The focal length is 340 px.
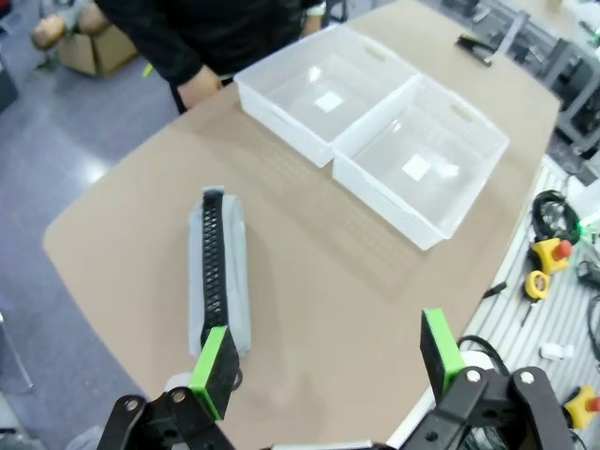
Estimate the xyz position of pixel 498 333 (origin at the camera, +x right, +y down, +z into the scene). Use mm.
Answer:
(406, 212, 599)

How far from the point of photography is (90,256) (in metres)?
0.449

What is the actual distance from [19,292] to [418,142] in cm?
177.5

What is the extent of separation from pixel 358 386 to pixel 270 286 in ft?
0.597

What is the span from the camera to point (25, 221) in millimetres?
1386

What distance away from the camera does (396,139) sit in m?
0.600

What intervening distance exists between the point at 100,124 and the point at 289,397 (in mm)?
1949

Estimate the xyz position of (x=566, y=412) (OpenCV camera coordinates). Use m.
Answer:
(0.574, 0.392, 0.492)

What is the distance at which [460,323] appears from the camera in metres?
0.464

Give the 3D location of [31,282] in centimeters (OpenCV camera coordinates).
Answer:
(-130.4, 25.2, 126.0)

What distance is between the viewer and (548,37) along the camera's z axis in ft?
8.142

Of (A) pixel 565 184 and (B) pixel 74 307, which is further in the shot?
(B) pixel 74 307

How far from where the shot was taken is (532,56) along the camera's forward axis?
2252 millimetres

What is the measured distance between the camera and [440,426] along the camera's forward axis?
73 mm

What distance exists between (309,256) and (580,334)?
2.350ft

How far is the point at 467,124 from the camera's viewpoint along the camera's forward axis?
586 mm

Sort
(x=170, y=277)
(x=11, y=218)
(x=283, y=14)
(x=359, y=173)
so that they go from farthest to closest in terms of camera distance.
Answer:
(x=11, y=218) > (x=283, y=14) > (x=359, y=173) > (x=170, y=277)

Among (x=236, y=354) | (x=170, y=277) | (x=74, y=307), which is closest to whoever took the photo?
(x=236, y=354)

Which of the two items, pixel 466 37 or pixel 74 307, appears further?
pixel 74 307

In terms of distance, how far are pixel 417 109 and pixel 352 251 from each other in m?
0.353

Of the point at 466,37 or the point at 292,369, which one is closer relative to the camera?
the point at 292,369

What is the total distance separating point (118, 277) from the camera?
0.442 metres

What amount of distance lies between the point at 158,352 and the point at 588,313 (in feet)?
3.113
